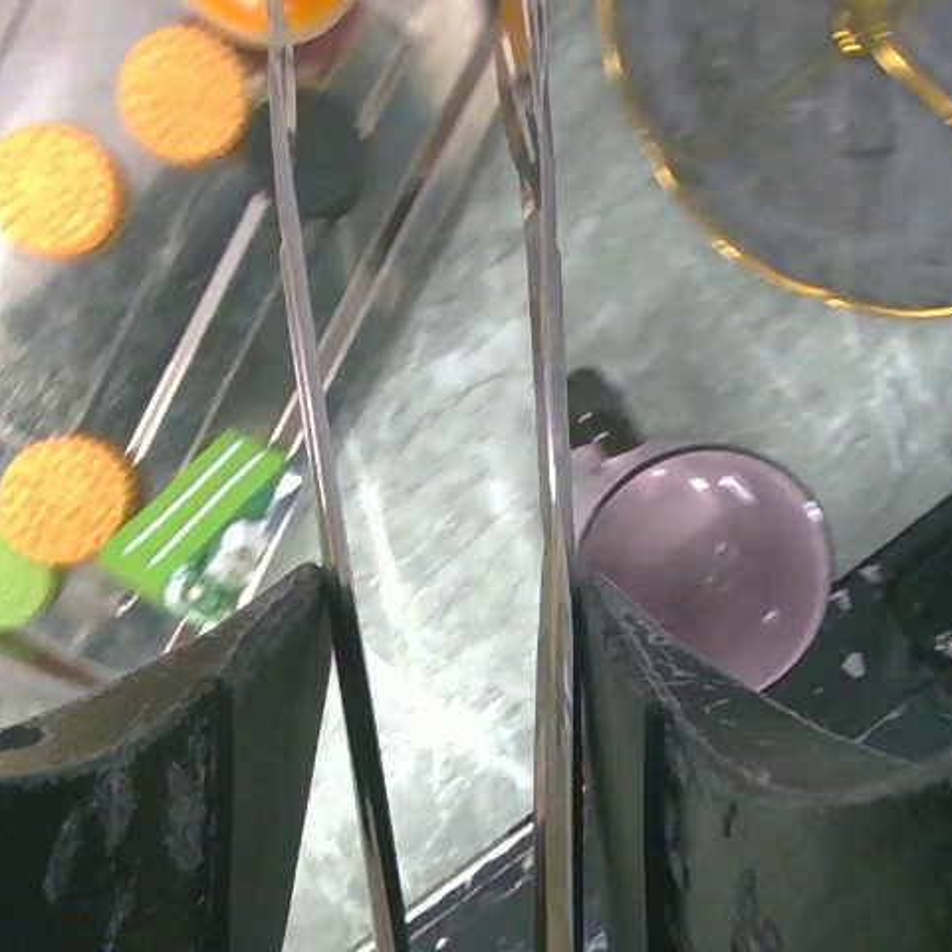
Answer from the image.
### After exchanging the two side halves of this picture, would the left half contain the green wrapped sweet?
no

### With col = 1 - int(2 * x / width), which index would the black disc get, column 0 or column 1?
column 1

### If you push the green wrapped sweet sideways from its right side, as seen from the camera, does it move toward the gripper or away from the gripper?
away from the gripper

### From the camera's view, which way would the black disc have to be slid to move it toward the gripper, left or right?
right

